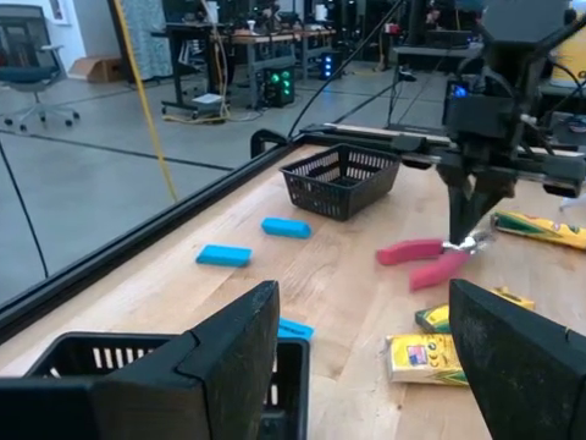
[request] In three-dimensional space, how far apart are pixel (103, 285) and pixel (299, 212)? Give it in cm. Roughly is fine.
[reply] 24 cm
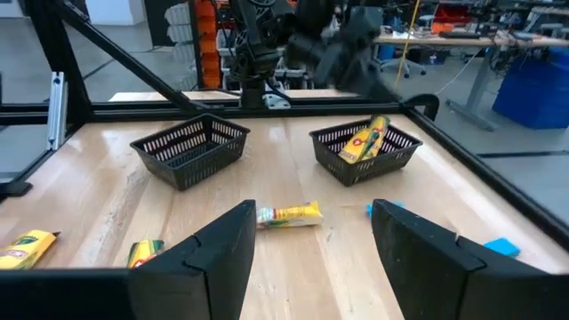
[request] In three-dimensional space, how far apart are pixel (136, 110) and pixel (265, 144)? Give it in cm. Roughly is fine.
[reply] 31 cm
